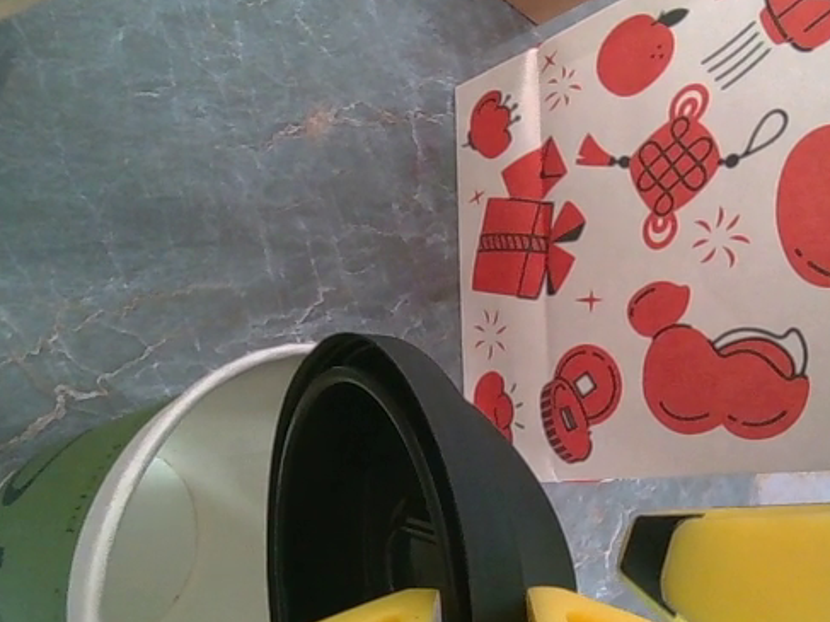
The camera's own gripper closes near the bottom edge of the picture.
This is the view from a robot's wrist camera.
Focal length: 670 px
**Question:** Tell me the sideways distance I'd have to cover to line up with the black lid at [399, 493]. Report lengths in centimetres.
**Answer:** Estimate: 1.7 cm to the left.

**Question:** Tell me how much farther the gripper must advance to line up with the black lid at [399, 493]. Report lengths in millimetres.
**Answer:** 45 mm.

